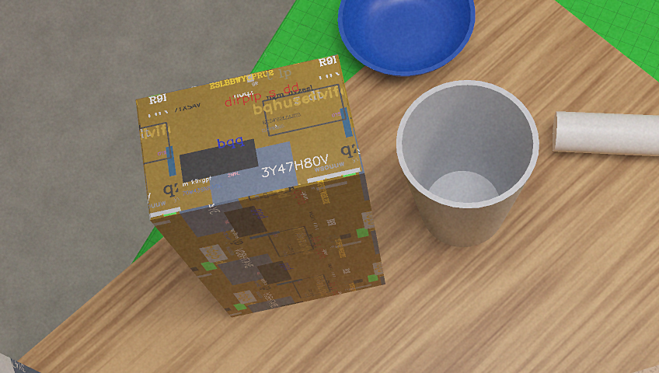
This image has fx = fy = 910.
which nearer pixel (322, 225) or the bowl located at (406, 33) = pixel (322, 225)
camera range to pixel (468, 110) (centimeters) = 51.7
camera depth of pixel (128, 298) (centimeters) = 57.2
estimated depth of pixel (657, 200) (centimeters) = 55.9
